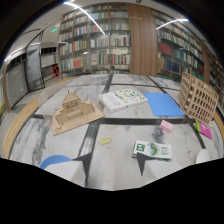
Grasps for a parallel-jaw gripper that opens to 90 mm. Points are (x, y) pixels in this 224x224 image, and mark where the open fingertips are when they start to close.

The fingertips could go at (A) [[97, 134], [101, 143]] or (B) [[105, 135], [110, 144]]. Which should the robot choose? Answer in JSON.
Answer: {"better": "B", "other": "slips"}

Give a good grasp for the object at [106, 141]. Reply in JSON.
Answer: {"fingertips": [[102, 137], [107, 145]]}

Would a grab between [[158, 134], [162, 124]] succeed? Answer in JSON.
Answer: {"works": false, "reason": "finger_hits_object"}

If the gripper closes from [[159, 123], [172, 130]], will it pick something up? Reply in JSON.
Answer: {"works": true}

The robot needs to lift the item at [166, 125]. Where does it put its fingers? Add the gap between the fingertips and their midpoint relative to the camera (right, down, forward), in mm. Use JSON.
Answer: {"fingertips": [[159, 123], [172, 130]], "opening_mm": 79, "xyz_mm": [261, 71, 361]}

